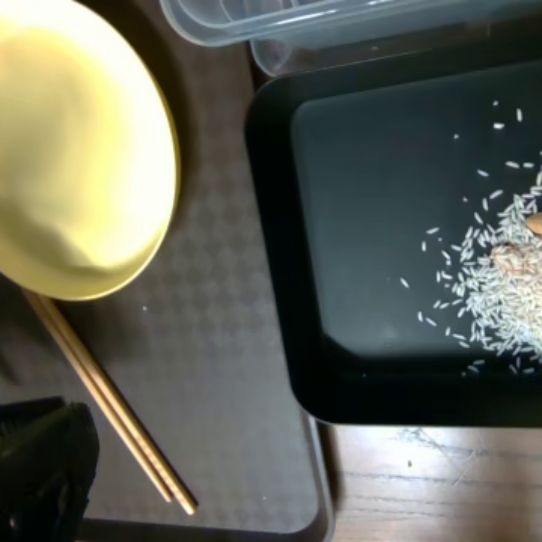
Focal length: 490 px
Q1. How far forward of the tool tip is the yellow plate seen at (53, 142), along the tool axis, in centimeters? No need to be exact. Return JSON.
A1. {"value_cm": 25}

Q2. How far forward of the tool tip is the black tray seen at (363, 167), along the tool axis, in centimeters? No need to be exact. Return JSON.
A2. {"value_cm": 20}

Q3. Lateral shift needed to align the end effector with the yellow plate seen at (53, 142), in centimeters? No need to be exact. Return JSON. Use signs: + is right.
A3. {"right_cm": -18}

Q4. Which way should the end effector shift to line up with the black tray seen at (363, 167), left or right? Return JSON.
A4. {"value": "right"}

